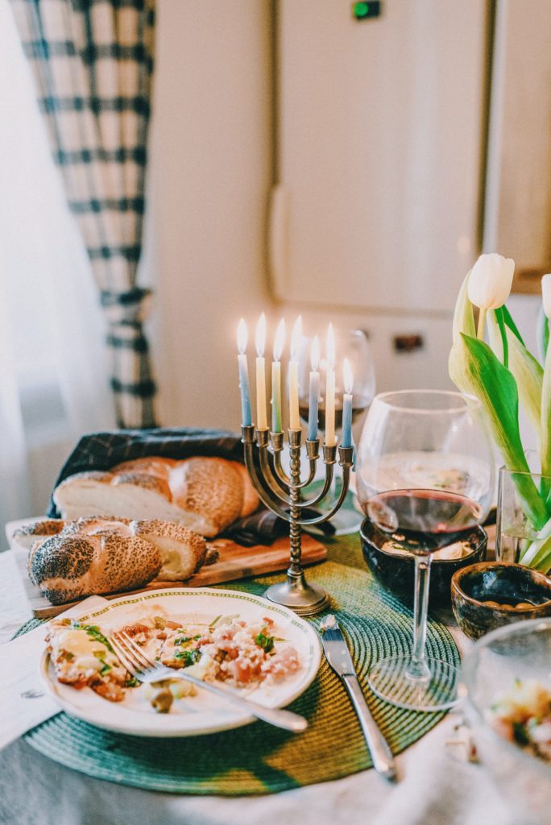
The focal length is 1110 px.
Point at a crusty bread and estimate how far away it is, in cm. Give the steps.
Position in the image: (163, 492)
Edge pixels: (54, 492), (254, 492)
Apparent size = 254 - 54 = 200 px
Actual size ~ 22.9 cm
Depth = focal length * actual size / apparent size = 1110 * 22.9 / 200 = 127.1 cm
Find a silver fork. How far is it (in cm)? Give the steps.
Position in the image: (165, 673)
Edge pixels: (110, 641), (305, 728)
Apparent size = sqrt((305 - 110)**2 + (728 - 641)**2) = 214 px
Actual size ~ 17.2 cm
Depth = focal length * actual size / apparent size = 1110 * 17.2 / 214 = 89.2 cm
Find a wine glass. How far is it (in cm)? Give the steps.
Position in the image: (423, 513)
Edge pixels: (416, 709), (428, 391)
Apparent size = sqrt((428 - 416)**2 + (709 - 391)**2) = 318 px
Actual size ~ 24.8 cm
Depth = focal length * actual size / apparent size = 1110 * 24.8 / 318 = 86.6 cm
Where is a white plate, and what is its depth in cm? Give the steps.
Position in the image: (204, 702)
Edge pixels: (53, 694), (317, 638)
Apparent size = sqrt((317 - 53)**2 + (694 - 638)**2) = 270 px
Actual size ~ 21.6 cm
Depth = focal length * actual size / apparent size = 1110 * 21.6 / 270 = 88.8 cm
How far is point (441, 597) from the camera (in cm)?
104.1
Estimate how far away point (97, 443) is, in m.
1.350
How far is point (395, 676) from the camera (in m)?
0.931
